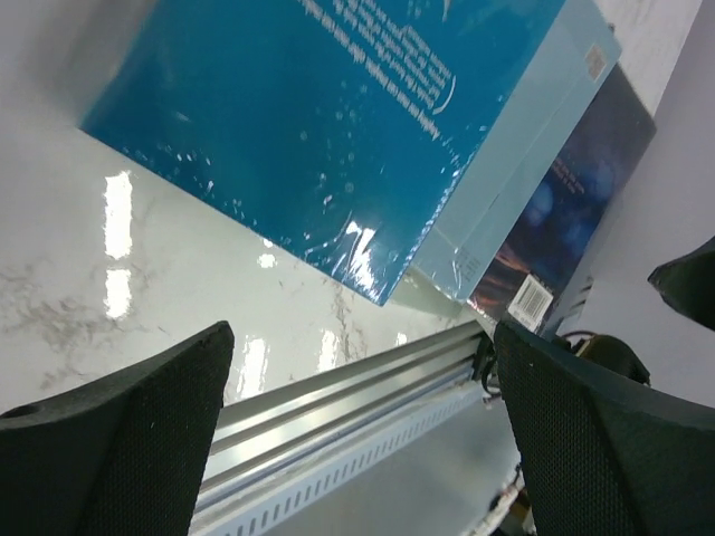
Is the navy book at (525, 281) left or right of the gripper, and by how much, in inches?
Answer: right by 4.6 inches
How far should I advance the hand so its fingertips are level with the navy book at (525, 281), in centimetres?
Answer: 11.2 centimetres
